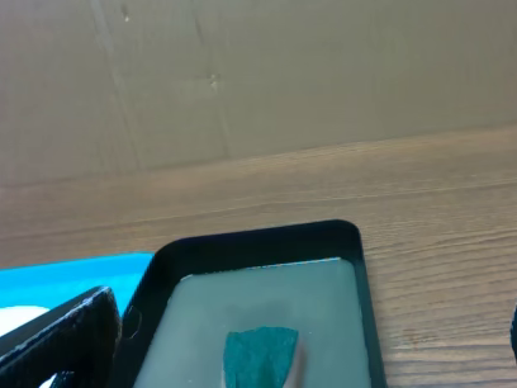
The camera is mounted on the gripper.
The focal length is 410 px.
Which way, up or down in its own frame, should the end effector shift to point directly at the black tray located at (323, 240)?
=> down
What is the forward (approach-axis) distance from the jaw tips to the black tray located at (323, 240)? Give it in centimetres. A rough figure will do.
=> 24 cm
